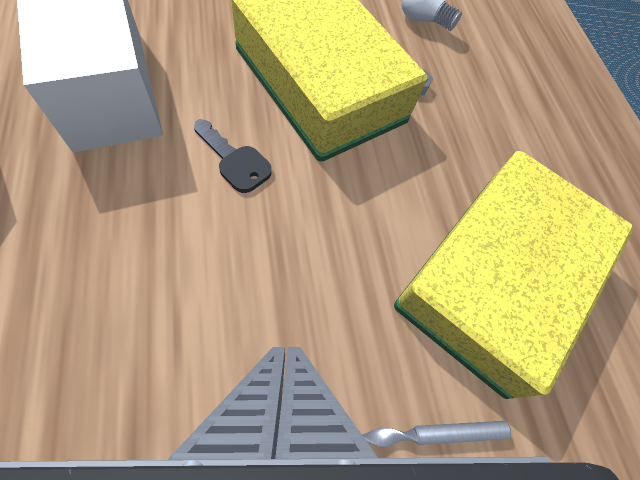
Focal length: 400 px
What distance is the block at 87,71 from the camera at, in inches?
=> 6.0 in
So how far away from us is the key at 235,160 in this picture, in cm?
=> 18.6 cm
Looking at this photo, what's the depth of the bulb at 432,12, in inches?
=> 9.2 in
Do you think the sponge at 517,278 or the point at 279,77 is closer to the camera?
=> the sponge at 517,278
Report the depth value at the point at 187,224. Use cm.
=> 17.3 cm
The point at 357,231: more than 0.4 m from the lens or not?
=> no
